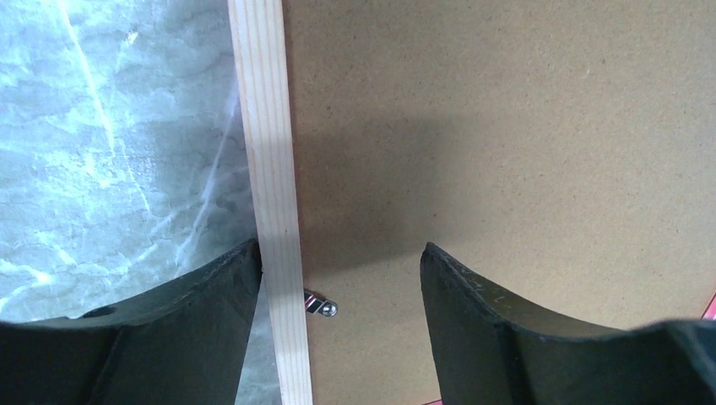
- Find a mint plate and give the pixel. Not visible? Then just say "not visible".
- not visible
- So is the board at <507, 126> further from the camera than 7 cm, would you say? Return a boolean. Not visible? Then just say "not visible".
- True.
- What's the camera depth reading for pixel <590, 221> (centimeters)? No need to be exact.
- That's 20 cm.
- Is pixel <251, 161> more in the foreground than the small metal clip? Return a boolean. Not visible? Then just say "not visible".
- True.
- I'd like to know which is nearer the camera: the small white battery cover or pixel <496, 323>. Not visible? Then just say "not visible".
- not visible
